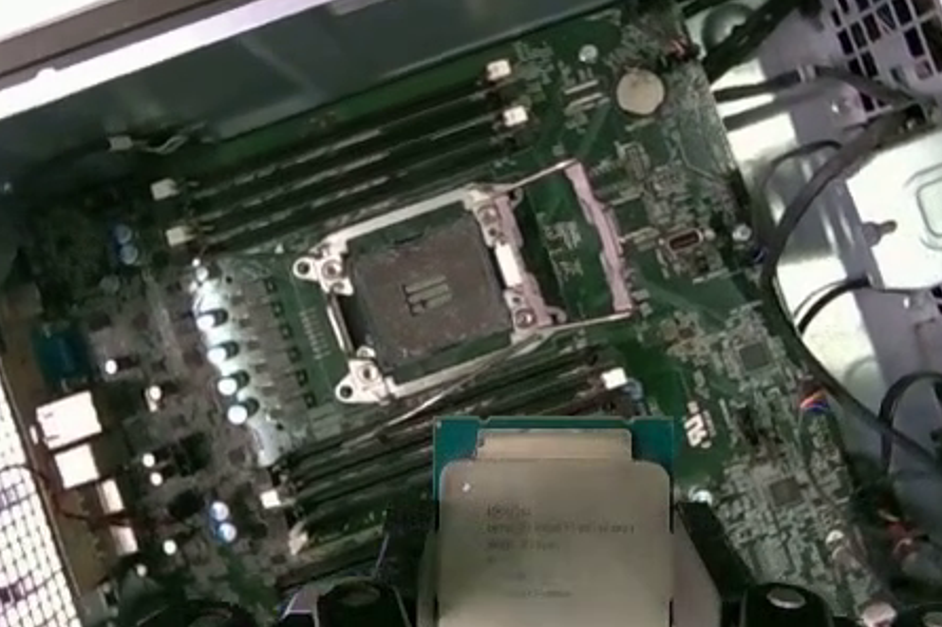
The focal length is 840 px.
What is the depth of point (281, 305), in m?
0.36
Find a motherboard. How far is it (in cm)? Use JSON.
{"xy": [501, 233], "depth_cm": 35.5}
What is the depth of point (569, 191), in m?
0.36
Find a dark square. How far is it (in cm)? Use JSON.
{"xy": [427, 290], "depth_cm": 35.7}
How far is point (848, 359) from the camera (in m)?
0.37
